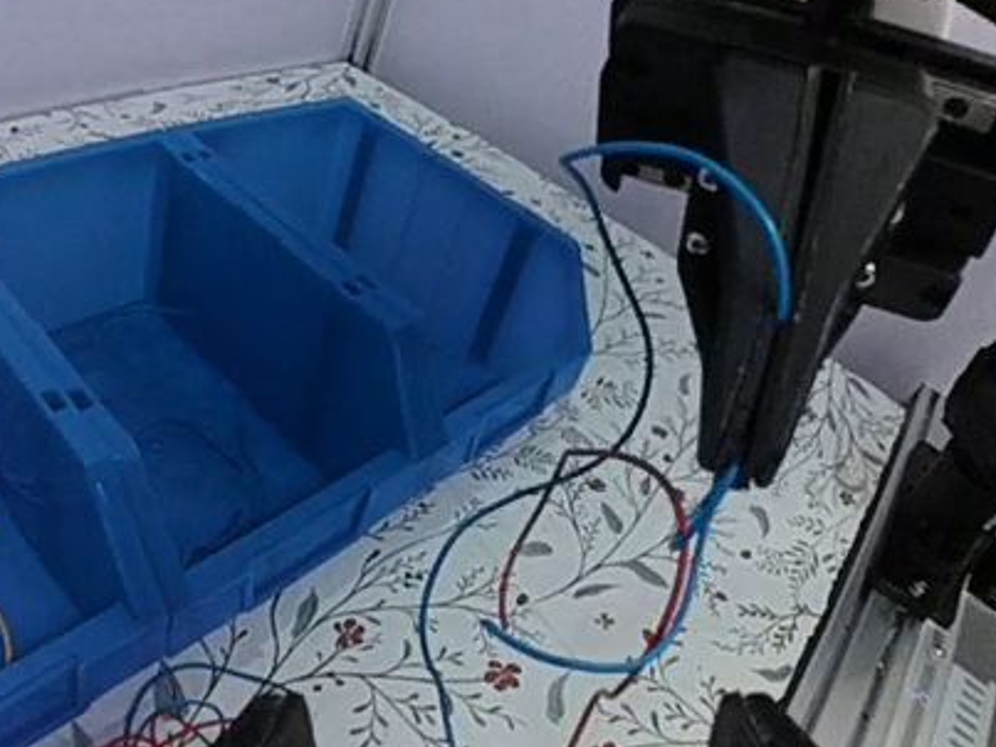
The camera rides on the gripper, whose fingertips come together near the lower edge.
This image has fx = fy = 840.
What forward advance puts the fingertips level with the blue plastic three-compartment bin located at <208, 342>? 344 millimetres
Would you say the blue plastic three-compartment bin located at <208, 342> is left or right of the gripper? Left
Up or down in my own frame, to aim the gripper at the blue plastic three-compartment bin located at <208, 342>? Down
